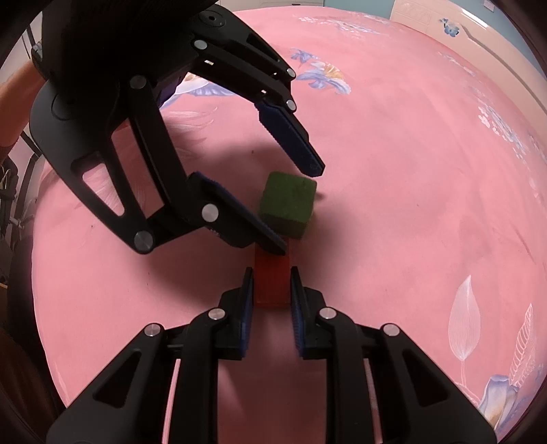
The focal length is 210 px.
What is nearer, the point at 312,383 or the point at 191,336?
the point at 191,336

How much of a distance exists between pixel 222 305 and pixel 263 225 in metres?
0.041

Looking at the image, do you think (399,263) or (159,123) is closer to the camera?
(159,123)

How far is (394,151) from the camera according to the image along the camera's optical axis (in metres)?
0.155

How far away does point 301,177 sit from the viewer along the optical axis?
0.116 meters

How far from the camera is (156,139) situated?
0.205 ft

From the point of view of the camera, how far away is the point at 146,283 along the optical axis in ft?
0.352

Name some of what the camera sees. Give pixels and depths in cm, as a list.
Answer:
- bedspread [410, 204]: 13.4 cm

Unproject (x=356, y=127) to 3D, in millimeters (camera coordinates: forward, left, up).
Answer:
(166, -77, 87)

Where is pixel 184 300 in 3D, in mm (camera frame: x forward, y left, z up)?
(107, 49, -44)

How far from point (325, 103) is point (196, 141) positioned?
128 mm

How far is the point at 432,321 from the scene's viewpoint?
0.095 metres

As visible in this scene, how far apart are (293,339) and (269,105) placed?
0.128 m

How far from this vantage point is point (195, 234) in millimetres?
126

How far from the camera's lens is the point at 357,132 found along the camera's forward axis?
0.163 metres

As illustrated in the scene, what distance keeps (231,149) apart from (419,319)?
0.607 ft

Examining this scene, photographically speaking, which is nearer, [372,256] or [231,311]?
[231,311]

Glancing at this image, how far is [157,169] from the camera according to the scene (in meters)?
0.064
